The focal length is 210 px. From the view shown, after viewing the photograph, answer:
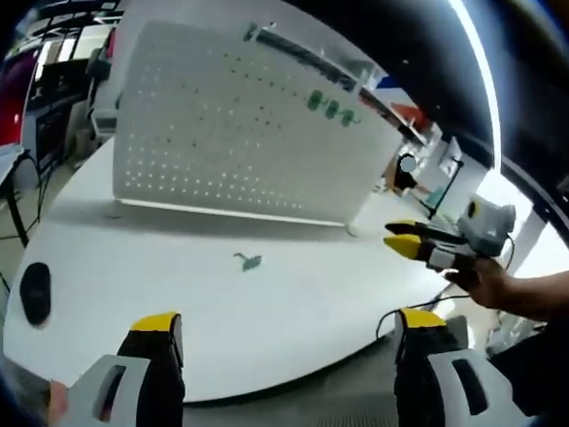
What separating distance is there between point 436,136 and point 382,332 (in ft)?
17.519

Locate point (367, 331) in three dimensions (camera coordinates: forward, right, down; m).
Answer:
(0.336, 0.164, 0.232)

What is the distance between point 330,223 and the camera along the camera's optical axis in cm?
65.8

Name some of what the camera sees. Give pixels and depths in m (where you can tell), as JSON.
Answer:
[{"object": "upright white perforated mounting plate", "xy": [234, 137], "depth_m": 0.376}, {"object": "black mouse", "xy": [33, 294]}, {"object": "white round worktop", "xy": [294, 310], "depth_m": 0.329}, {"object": "small green hook assembly", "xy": [249, 262], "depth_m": 0.366}]

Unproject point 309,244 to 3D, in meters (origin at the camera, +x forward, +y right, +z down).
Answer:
(0.518, 0.063, 0.077)

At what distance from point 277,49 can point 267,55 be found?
2481 mm

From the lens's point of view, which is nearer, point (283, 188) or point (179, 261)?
point (179, 261)

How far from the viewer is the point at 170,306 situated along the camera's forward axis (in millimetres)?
241

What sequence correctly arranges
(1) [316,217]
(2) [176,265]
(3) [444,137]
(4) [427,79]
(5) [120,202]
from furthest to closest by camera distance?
(3) [444,137]
(4) [427,79]
(1) [316,217]
(5) [120,202]
(2) [176,265]

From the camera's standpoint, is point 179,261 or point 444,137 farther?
point 444,137

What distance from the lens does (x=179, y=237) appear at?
358mm

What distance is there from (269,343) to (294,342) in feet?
0.136

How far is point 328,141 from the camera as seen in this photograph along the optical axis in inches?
18.21

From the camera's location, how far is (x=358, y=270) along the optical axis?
1.656 feet

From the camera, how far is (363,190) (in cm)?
62.3

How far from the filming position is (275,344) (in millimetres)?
258

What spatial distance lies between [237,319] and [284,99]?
0.397 meters

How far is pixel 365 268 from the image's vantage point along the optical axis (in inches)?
20.68
